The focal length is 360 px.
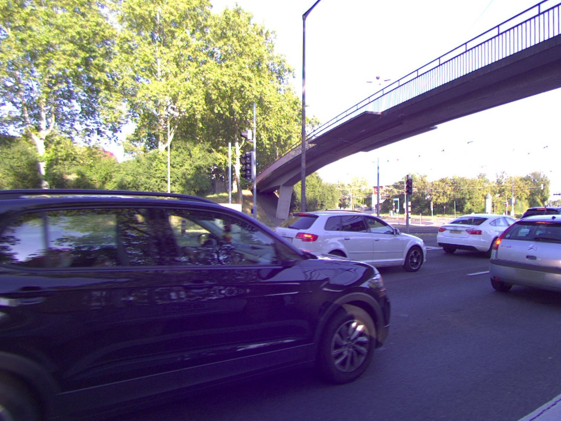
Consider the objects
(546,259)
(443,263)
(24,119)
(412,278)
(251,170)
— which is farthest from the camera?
(24,119)

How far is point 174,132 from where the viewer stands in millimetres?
48884

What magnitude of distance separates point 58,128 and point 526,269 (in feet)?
134

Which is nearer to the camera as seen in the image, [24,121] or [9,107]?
[9,107]

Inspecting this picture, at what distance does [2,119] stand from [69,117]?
18.6 feet

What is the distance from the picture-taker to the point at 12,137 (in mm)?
37149

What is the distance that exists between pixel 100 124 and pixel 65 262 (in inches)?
1627

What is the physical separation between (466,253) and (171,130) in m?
34.4

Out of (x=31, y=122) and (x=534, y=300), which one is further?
(x=31, y=122)

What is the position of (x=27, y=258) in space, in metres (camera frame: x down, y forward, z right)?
(0.27, 2.26, -1.50)

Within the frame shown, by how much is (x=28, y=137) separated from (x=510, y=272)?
151 feet

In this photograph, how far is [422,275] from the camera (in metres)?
8.33

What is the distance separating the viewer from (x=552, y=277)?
18.1ft

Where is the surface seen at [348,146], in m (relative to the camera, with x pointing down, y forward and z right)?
(-4.59, 26.93, 5.12)

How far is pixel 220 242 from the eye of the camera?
3.45 m

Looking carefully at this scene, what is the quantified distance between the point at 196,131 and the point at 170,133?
3.95m

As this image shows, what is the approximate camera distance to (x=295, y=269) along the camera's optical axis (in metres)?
2.91

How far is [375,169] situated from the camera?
36.1 metres

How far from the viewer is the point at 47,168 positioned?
34.3 m

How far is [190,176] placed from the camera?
1523 inches

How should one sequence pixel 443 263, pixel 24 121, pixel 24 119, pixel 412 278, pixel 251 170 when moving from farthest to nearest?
pixel 24 121
pixel 24 119
pixel 251 170
pixel 443 263
pixel 412 278

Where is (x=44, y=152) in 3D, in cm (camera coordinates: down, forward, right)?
(-498, 3397, -2099)

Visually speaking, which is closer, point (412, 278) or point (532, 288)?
point (532, 288)
